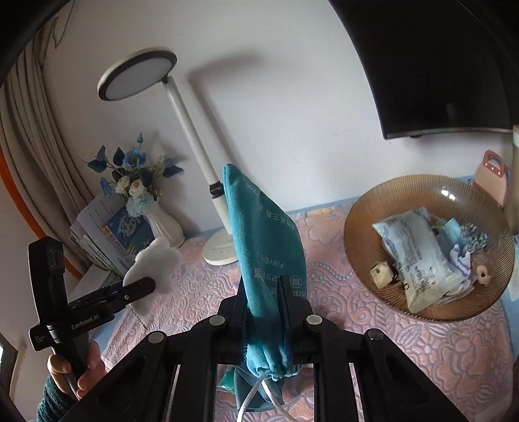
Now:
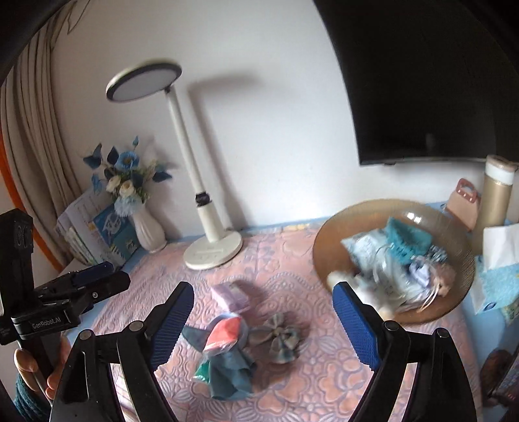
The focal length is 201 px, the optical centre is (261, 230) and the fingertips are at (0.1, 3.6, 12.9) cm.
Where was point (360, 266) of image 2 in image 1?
[397, 252]
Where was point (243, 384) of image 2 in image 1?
[271, 394]
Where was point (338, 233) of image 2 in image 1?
[369, 217]
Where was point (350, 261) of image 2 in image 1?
[385, 248]
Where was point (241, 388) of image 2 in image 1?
[269, 398]
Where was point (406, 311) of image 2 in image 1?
[446, 304]
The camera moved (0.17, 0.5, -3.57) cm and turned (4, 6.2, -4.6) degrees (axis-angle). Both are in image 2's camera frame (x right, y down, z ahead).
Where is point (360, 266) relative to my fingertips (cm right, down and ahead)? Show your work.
Match in image 1: (397, 252)
Lens distortion: too large to triangulate
Depth by eye ≈ 25.9 cm
Right of the camera ≈ 14.2 cm
Down from the camera ≈ 5.1 cm
From the fingertips = (right, down, depth) - fingertips = (14.2, 5.1, 25.9) - (0.1, 3.6, 12.9) = (14.1, 1.5, 13.0) cm
Between the fingers? no
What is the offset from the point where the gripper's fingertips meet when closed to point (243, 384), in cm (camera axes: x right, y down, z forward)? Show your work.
Match in image 1: (271, 394)
Lens distortion: too large to triangulate
Depth by eye ≈ 17.8 cm
Right of the camera ≈ -2.1 cm
Down from the camera ≈ 17.6 cm
From the fingertips = (right, down, depth) - fingertips = (-2.1, 17.6, 17.8) - (0.1, 3.6, 12.9) = (-2.2, 14.0, 4.9) cm
Between the fingers? no
